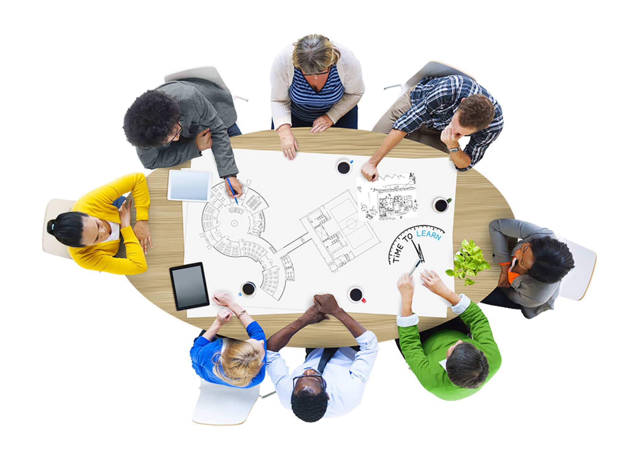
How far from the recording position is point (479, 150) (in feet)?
8.66

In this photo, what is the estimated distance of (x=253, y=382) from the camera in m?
2.62

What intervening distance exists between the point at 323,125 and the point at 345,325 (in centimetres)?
123

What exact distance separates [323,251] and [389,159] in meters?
0.69

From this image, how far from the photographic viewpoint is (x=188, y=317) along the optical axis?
273 centimetres

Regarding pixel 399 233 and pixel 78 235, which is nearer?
pixel 78 235

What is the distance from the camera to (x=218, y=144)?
2688 millimetres

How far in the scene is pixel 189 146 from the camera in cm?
272

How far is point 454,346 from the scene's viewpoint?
8.33 feet

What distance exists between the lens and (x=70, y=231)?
2297 mm

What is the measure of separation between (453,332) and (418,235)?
0.64 metres

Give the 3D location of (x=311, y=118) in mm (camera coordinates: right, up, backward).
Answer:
(-3, 753, -2953)

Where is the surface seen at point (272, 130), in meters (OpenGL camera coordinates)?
(-0.24, 0.63, -2.76)

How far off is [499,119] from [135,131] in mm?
1954

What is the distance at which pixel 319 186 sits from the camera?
275 centimetres

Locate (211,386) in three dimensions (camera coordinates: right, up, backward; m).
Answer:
(-0.62, -0.94, -2.79)

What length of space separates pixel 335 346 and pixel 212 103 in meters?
1.68

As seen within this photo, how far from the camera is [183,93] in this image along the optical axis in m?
2.53

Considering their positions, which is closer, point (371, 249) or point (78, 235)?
point (78, 235)

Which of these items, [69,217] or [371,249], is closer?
[69,217]

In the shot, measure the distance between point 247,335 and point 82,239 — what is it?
106 cm
